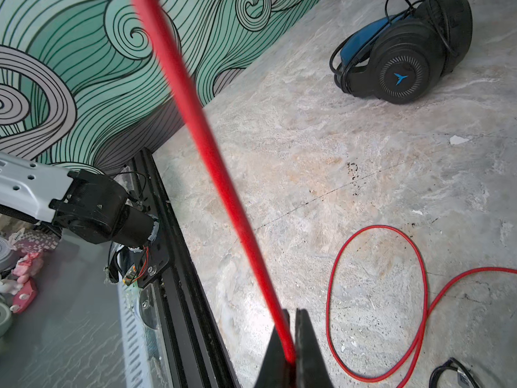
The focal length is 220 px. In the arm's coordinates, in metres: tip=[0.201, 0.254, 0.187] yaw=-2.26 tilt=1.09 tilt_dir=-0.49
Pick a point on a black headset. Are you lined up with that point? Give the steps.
Black headset: at (401, 68)
Spot straight below the gripper: (350, 339)
Gap right in the picture ≈ 0.123 m
Gap up in the picture ≈ 0.291 m
Picture right, in the arm's axes = (cos(yaw), sin(yaw)) = (cos(-2.26), sin(-2.26)) = (-0.636, -0.772)
Picture up, in the arm's axes = (-sin(yaw), cos(yaw)) = (0.772, -0.636)
Move = gap right × picture right + gap up × picture up = 0.123 × (-0.636, -0.772) + 0.291 × (0.772, -0.636) = (0.146, -0.280) m
Target = tip + move = (0.201, 0.254) + (0.146, -0.280) = (0.347, -0.026) m
Length of the move = √(0.146² + (-0.280)²) = 0.316 m
Lined up (within 0.02 m)? 0.316 ≥ 0.02, so no
